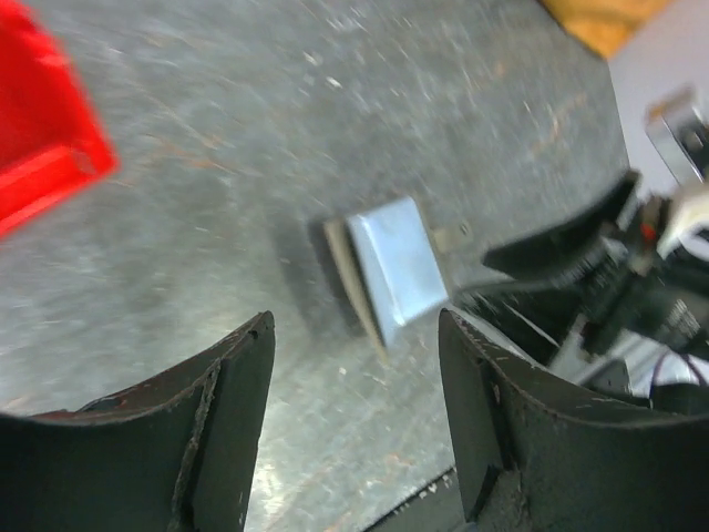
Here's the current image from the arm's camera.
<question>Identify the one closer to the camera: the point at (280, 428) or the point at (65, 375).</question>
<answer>point at (65, 375)</answer>
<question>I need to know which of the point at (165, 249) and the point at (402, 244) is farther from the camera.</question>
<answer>point at (402, 244)</answer>
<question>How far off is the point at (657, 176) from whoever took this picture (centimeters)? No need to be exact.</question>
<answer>64</answer>
